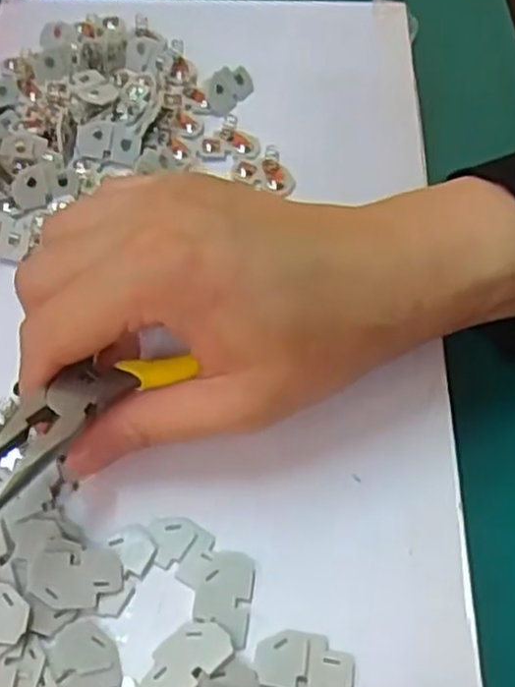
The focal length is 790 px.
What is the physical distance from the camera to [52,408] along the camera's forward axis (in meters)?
0.224

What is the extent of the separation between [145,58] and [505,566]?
0.262 m

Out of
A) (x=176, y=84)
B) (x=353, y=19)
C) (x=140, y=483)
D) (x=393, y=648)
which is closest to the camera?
(x=393, y=648)

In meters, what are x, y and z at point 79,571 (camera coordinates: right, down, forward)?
(-0.053, 0.067, 0.229)

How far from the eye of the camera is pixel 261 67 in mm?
371

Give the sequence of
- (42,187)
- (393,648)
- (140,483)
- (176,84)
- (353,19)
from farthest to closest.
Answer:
(353,19) → (176,84) → (42,187) → (140,483) → (393,648)

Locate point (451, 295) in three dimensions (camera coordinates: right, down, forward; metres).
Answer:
(0.058, -0.015, 0.245)

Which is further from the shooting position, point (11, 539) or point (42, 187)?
point (42, 187)

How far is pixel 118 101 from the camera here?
343mm

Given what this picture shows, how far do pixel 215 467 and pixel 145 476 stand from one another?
23 mm

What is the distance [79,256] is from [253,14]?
8.55 inches

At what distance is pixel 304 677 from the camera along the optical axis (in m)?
0.220

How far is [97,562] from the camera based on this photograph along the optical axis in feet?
0.759

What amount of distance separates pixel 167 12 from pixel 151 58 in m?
0.042

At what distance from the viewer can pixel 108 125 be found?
328 mm

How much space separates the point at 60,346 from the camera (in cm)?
22.3

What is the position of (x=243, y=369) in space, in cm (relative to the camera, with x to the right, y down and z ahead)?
(-0.4, 0.7, 22.8)

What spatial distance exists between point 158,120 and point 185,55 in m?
0.044

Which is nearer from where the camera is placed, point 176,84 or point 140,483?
point 140,483

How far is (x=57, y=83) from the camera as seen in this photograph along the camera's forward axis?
35.7 cm

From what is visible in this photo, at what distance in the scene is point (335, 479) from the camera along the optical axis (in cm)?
25.7

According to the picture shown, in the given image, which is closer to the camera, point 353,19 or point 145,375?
point 145,375

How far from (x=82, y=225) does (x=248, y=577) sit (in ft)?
0.391
